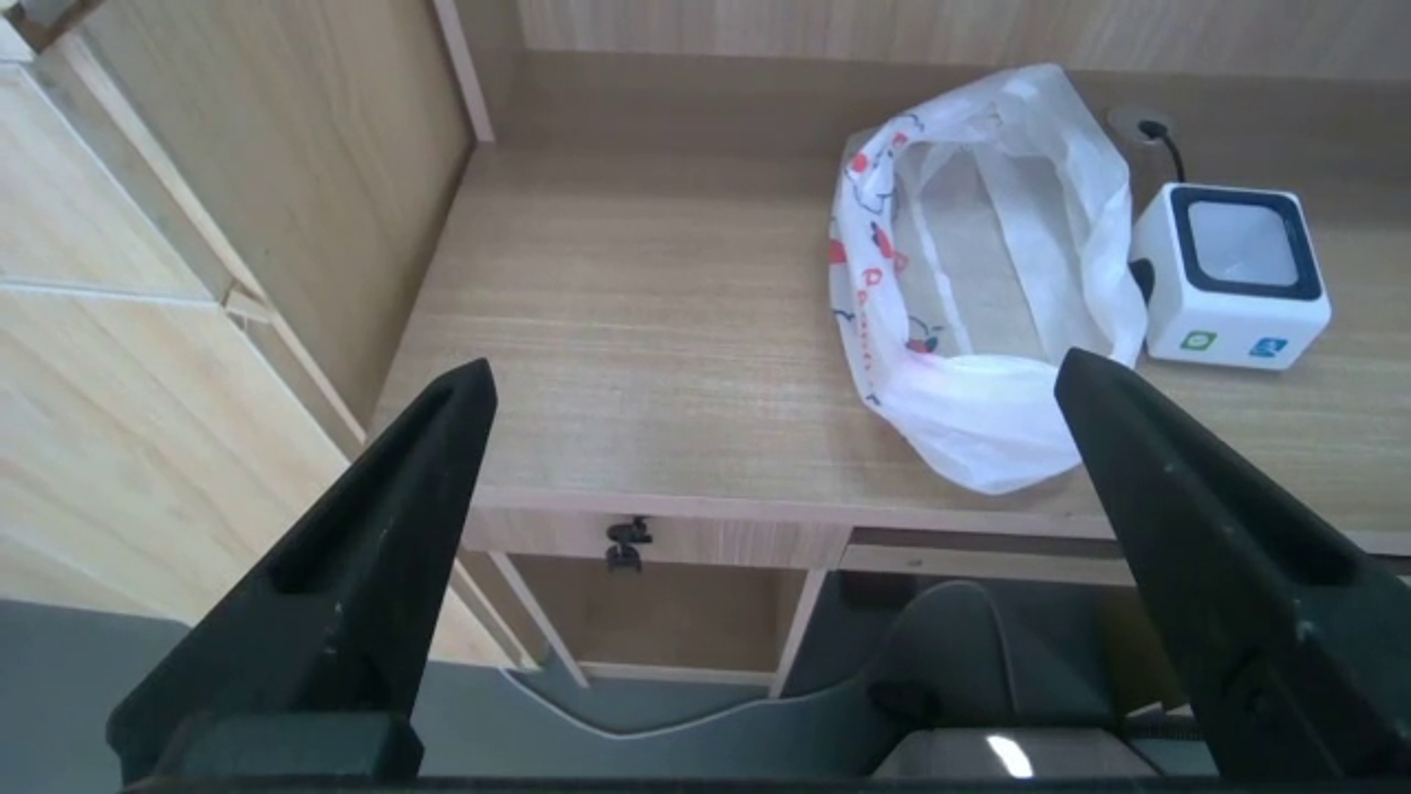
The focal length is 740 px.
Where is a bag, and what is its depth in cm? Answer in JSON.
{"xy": [971, 265], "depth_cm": 54.4}
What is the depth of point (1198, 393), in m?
0.487
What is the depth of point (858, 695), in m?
1.041
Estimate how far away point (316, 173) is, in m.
0.432
